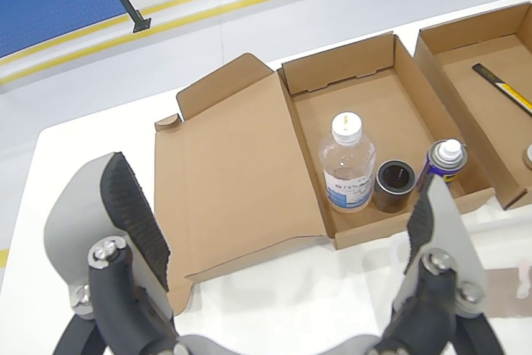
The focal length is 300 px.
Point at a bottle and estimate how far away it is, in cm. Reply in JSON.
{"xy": [347, 152], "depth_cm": 32.1}
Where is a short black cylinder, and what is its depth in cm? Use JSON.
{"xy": [394, 182], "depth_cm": 40.5}
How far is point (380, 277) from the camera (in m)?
0.399
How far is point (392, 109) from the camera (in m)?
0.516
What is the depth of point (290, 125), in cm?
46.1
